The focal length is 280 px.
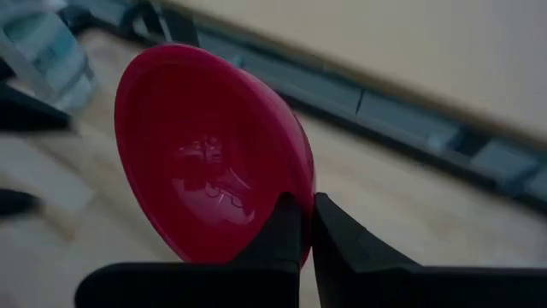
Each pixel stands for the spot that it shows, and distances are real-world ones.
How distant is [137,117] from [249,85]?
0.240 feet

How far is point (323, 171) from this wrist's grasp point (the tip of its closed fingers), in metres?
0.270

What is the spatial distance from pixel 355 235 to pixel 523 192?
0.400m

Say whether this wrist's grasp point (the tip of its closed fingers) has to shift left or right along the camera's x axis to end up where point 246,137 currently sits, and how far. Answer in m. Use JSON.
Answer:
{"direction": "left", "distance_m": 0.025}

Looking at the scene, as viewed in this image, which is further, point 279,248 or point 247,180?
point 247,180

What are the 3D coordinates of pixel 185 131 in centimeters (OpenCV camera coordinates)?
(-4.8, -1.3, 14.6)

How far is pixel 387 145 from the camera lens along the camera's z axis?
0.392 m

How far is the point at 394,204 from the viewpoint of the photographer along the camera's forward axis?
0.347 meters

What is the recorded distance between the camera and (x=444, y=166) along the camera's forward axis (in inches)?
14.61

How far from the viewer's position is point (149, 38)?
20.57 inches

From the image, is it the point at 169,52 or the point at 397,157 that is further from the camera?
the point at 397,157

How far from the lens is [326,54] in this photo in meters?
0.452

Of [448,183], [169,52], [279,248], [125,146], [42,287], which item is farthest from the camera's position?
[448,183]

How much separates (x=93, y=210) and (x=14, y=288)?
0.105m

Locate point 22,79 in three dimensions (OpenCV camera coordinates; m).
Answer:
(-0.347, -0.104, 0.377)

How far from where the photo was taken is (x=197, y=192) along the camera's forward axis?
0.514ft

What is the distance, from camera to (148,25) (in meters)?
0.551

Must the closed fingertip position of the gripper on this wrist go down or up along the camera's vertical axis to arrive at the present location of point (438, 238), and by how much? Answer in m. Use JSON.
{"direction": "down", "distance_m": 0.078}

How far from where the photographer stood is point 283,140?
9.1 centimetres

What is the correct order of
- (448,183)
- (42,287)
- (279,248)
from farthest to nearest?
(448,183), (42,287), (279,248)

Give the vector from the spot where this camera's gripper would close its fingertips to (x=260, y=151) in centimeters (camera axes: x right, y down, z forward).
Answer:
(-1.8, -2.1, 2.4)

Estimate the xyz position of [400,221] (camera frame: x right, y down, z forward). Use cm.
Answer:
(15.0, 7.9, 33.5)

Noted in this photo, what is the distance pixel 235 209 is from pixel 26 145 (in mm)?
434

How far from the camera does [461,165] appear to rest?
367 millimetres

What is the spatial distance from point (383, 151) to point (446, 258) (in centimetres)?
15.0

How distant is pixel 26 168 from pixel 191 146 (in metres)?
0.386
